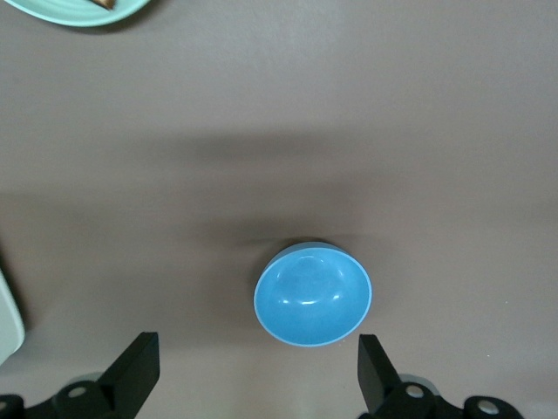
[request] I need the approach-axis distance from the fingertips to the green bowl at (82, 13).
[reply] Projected onto the approach axis, the distance from the fingertips to the green bowl at (82, 13) comes to 155 mm.
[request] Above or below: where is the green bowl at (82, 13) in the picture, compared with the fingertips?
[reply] The green bowl at (82, 13) appears above the fingertips in the picture.
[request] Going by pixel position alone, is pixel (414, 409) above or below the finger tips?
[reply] In the picture, pixel (414, 409) is below the finger tips.
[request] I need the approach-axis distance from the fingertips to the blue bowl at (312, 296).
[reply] Projected onto the approach axis, the distance from the fingertips to the blue bowl at (312, 296) comes to 260 mm.
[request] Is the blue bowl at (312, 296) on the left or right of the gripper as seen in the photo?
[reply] The blue bowl at (312, 296) lies to the gripper's right.
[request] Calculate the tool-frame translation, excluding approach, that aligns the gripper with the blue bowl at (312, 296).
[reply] The in-plane displacement from the gripper axis to the blue bowl at (312, 296) amounts to 49 mm to the right and 66 mm down.
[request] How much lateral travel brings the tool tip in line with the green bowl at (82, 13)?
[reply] Lining my fingers up with the green bowl at (82, 13) takes a sideways move of 168 mm to the left.
